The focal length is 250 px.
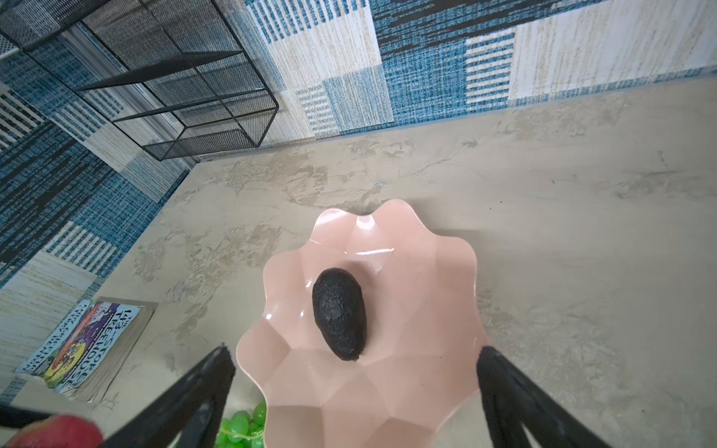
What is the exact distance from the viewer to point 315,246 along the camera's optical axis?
1.120 ft

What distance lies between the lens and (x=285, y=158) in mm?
588

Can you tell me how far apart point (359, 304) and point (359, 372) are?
0.066 metres

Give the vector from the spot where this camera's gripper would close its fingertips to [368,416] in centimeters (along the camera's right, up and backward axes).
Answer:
(1.3, -11.0, -12.6)

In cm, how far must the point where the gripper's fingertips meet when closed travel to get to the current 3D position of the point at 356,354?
18.4

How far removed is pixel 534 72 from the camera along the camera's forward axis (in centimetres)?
41.4

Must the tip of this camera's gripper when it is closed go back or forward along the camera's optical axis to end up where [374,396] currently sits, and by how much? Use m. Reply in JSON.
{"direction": "forward", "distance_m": 0.144}

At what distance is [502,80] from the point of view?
17.11 inches

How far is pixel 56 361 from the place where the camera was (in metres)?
0.405

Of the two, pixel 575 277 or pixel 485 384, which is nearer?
pixel 485 384

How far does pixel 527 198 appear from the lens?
1.066 ft

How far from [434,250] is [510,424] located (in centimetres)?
19.5

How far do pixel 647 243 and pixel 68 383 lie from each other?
74.2 cm

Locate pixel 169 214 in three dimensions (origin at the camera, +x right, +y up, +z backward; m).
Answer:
(-0.455, 0.014, -0.620)

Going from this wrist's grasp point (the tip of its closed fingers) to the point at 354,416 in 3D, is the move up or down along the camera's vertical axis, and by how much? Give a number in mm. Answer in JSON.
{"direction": "down", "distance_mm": 114}

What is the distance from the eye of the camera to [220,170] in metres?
0.666

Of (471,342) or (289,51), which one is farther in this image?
(289,51)

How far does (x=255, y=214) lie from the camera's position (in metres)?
0.501

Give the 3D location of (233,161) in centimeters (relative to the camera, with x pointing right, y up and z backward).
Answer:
(-32.0, 14.7, -66.8)

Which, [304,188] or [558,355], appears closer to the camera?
[558,355]

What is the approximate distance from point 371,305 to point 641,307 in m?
0.252

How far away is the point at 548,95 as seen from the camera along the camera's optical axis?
0.433 meters

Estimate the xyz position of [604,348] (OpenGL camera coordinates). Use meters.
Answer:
(0.219, -0.104, -0.220)

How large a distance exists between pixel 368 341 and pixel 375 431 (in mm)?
90

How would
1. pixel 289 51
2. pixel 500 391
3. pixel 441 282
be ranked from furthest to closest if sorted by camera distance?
pixel 289 51, pixel 441 282, pixel 500 391

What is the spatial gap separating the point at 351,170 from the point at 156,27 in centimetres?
47.3

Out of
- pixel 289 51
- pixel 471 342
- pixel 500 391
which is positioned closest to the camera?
pixel 500 391
